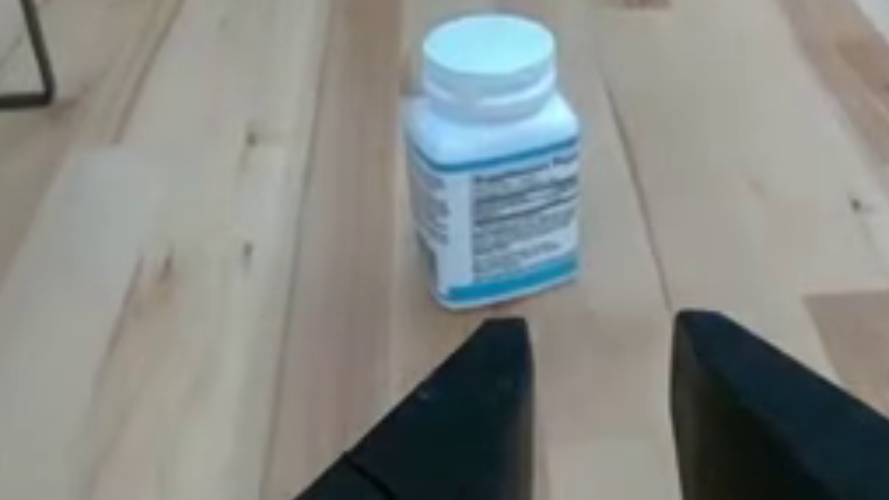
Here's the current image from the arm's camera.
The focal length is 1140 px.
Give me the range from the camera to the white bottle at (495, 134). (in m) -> The white bottle at (495, 134) sits about 0.332 m away.
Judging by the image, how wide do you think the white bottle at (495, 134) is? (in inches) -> Roughly 2.0 in.
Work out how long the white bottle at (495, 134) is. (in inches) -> 3.5 in end to end.
